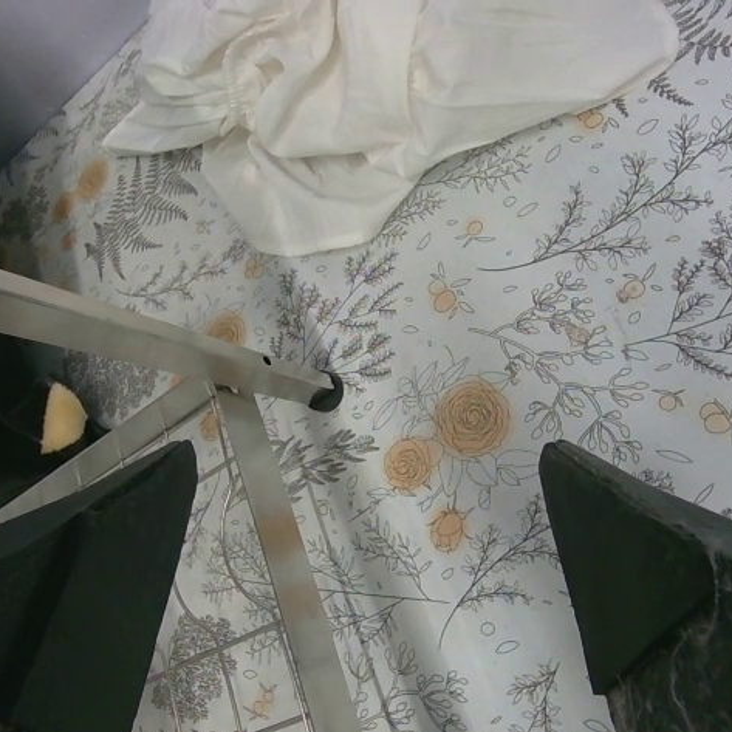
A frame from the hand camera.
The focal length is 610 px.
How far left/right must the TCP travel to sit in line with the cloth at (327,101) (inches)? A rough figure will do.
Close to 1 inch left.
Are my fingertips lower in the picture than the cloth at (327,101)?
Yes.
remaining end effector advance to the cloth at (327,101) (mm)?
260 millimeters more.
